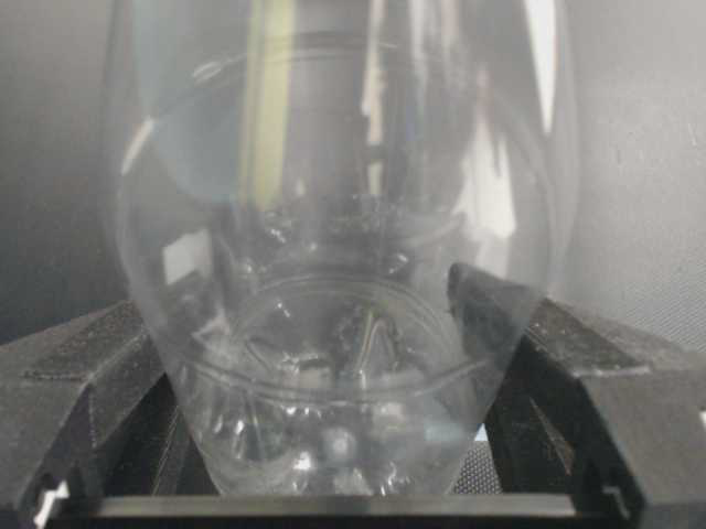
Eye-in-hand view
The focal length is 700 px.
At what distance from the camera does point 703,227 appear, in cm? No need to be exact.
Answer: 17
